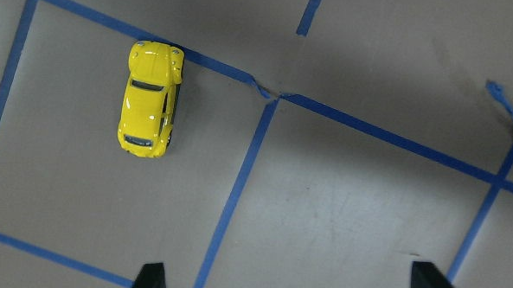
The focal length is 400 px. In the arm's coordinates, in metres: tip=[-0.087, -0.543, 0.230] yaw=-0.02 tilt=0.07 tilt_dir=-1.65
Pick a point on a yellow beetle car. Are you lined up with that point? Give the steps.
Yellow beetle car: at (145, 126)
Where the gripper would land: (271, 141)
Error right in the picture ~ -0.112 m
Error up in the picture ~ 0.023 m
Picture right, in the arm's axes = (cos(yaw), sin(yaw)) = (cos(-0.02), sin(-0.02)) = (1.000, -0.020)
Picture up, in the arm's axes = (-sin(yaw), cos(yaw)) = (0.020, 1.000)
Move = error right * picture right + error up * picture up = -0.112 * (1.000, -0.020) + 0.023 * (0.020, 1.000) = (-0.112, 0.025) m
New position = tip + move = (-0.087, -0.543) + (-0.112, 0.025) = (-0.199, -0.518) m
Distance to move = sqrt((-0.112)**2 + 0.025**2) = 0.115 m
Lined up (within 0.02 m)? 0.115 >= 0.02, so no
